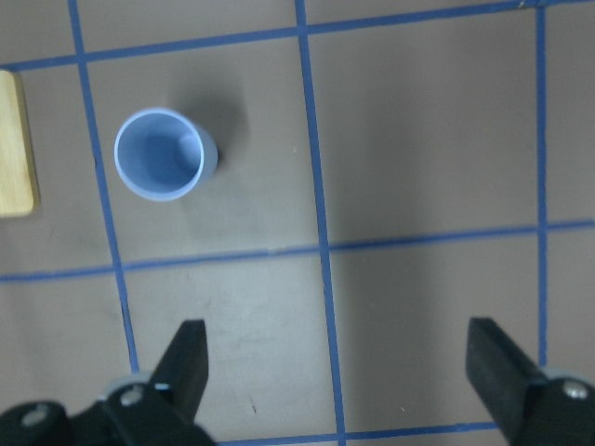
Would the gripper have to move left or right to meet the cup? Use a full sentence. The lateral correction needed for the cup is to the left.
Would the jaws have to travel up or down in the wrist-cam image to be aimed directly at the cup? Use a full sentence. In the camera picture, the jaws need to travel toward the cup by going up.
